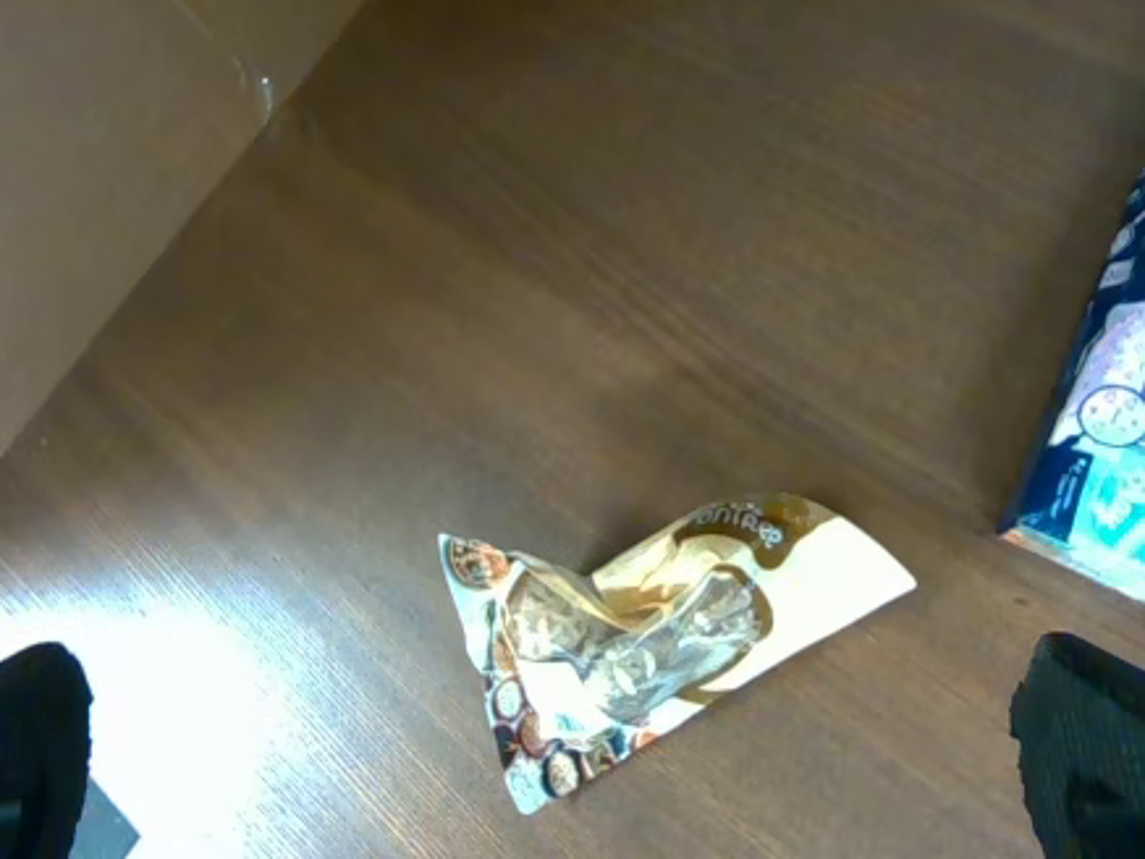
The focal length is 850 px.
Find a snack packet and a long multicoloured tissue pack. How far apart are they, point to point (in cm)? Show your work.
Snack packet: pixel (609, 650), depth ≈ 39.2 cm
Long multicoloured tissue pack: pixel (1127, 501), depth ≈ 35.0 cm
Gap in the image plane ≈ 22.7 cm
Depth gap = 39.2 − 35.0 = 4.2 cm
Distance = √(gap in the image plane² + depth gap²) = √(22.7² + 4.2²) = 23.1 cm
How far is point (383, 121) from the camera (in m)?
0.570
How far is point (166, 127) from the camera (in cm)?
53.0
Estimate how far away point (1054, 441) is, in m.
0.369
